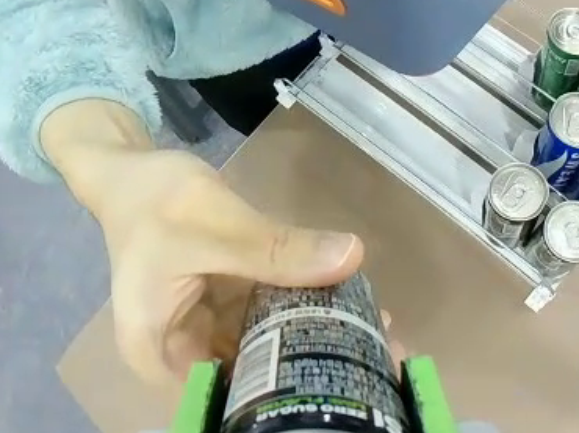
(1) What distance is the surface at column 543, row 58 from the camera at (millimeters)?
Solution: 489 mm
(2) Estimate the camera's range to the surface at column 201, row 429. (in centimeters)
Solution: 11.3 cm
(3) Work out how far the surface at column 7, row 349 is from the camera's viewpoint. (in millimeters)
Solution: 1677 mm
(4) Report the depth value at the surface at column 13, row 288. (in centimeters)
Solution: 172.9 cm
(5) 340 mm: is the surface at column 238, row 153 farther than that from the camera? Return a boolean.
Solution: True
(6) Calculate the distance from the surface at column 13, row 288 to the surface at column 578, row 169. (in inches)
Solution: 69.2 in
